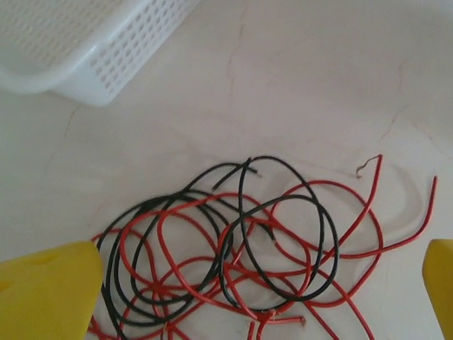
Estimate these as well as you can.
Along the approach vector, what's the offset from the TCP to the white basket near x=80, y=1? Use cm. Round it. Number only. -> 34
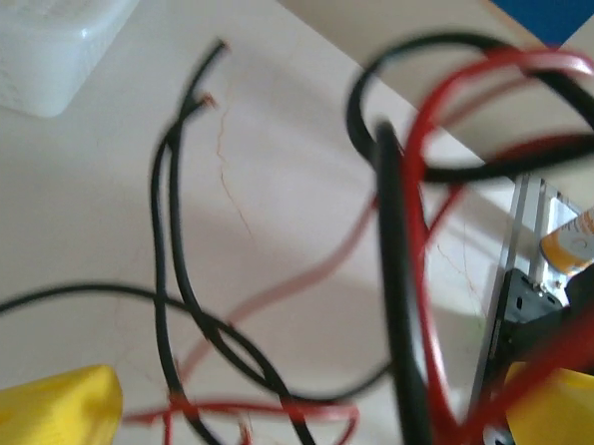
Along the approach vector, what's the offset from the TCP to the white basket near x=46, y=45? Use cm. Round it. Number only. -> 15
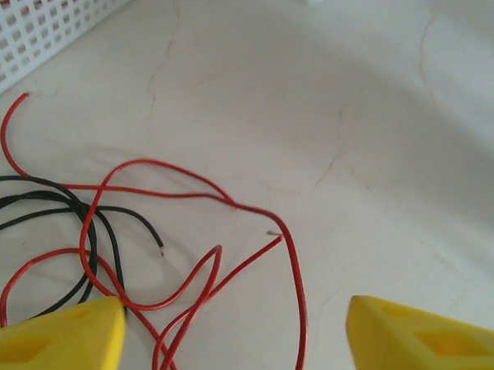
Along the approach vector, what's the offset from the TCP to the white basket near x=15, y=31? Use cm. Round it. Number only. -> 16
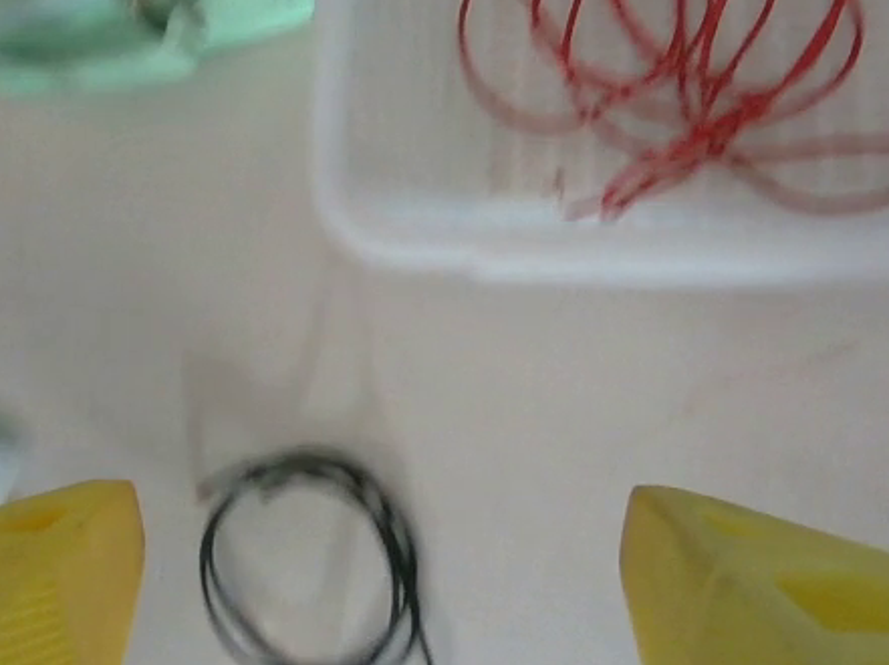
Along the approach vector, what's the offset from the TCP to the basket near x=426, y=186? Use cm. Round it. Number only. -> 22
